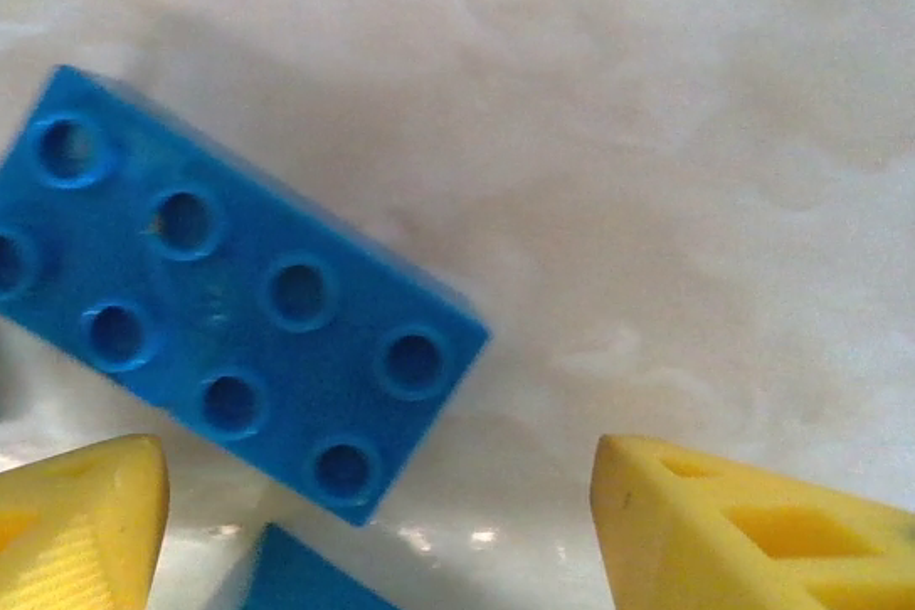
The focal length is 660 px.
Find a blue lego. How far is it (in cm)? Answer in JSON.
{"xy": [125, 237], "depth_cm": 7.9}
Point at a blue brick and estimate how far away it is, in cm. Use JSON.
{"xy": [296, 582], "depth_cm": 9.7}
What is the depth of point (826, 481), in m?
0.106
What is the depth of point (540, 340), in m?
0.103
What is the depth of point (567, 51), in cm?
9.9
